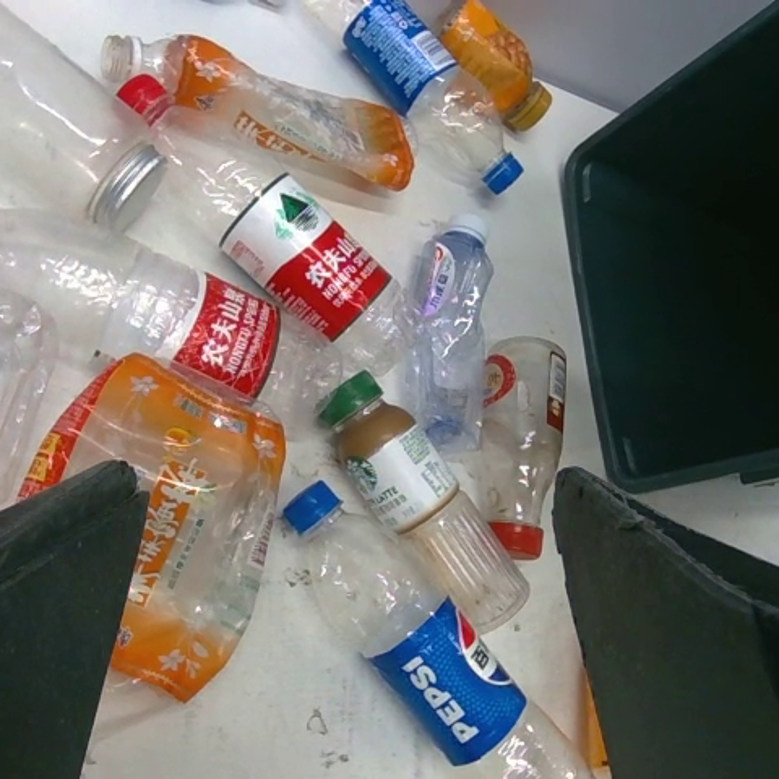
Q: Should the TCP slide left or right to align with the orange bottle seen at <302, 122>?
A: left
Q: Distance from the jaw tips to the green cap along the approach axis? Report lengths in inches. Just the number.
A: 7.1
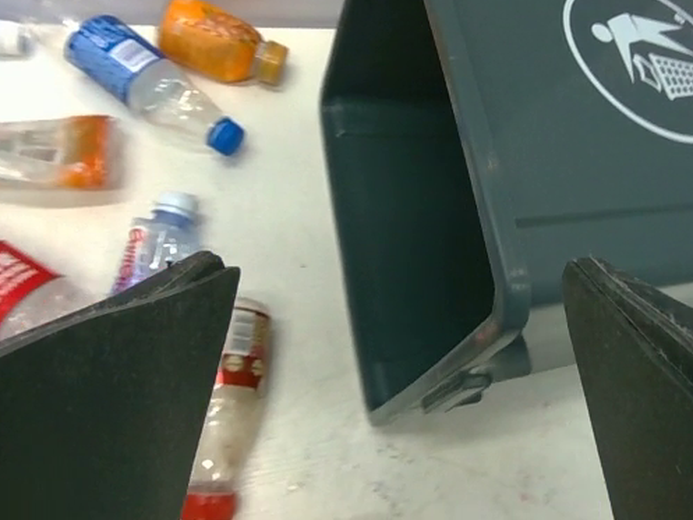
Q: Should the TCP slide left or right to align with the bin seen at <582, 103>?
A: right
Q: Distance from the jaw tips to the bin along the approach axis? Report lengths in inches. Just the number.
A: 6.4
